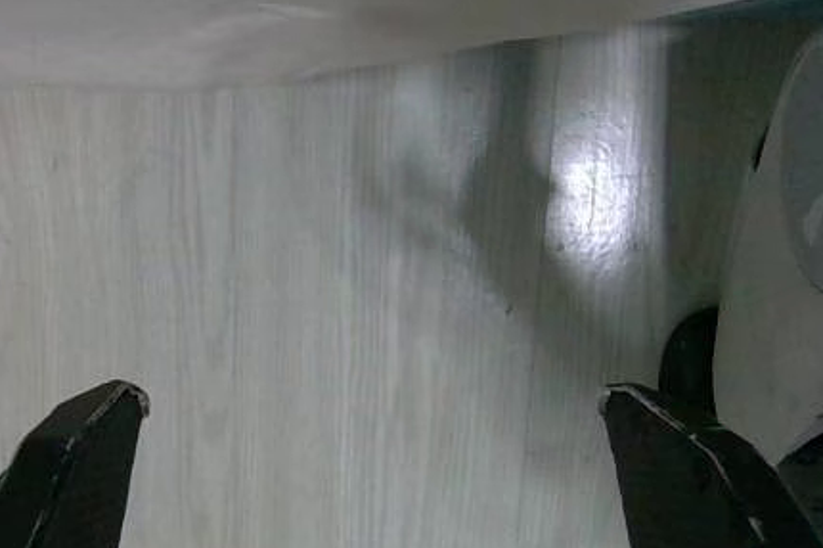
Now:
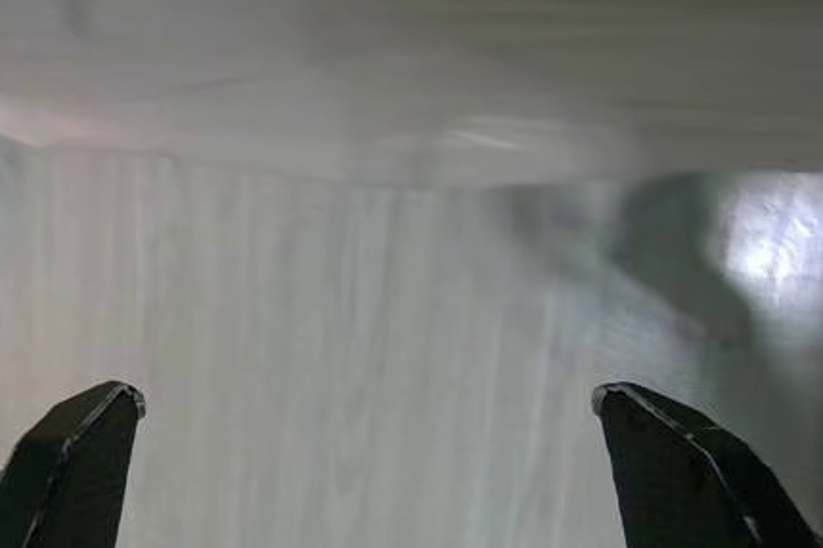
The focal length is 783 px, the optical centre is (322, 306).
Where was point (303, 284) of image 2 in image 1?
[148, 233]
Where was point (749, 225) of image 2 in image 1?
[574, 134]
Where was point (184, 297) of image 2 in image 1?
[22, 260]
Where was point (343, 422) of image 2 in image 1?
[205, 371]
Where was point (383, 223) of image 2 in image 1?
[225, 161]
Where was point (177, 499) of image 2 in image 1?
hidden
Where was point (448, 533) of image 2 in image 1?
[321, 467]
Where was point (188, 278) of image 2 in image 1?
[24, 240]
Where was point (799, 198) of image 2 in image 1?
[615, 105]
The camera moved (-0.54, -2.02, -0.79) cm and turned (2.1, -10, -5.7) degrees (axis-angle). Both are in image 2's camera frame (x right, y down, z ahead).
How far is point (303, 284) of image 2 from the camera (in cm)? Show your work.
In image 1: (148, 233)
Lens distortion: small
Corrected for the turn = (148, 233) rotated by (-2.1, 10, 5.7) degrees = (294, 253)
Parallax in y = 253 − 284 = -31 px
Pixels from centre = 253 − 306 = -53 px
Depth = (focal length × move down − pixels from centre × move ahead) ÷ parallax = (783 × (-2.02) − (-53) × (-0.79)) ÷ (-31) = (-1581.66 − 41.87) ÷ (-31) = -1623.53 ÷ (-31) = 52.4 cm
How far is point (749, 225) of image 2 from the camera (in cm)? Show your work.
In image 1: (574, 134)
Lens distortion: small
Corrected for the turn = (574, 134) rotated by (-2.1, 10, 5.7) degrees = (749, 186)
Parallax in y = 186 − 225 = -39 px
Pixels from centre = 186 − 306 = -120 px
Depth = (focal length × move down − pixels from centre × move ahead) ÷ parallax = (783 × (-2.02) − (-120) × (-0.79)) ÷ (-39) = (-1581.66 − 94.8) ÷ (-39) = -1676.46 ÷ (-39) = 43.0 cm
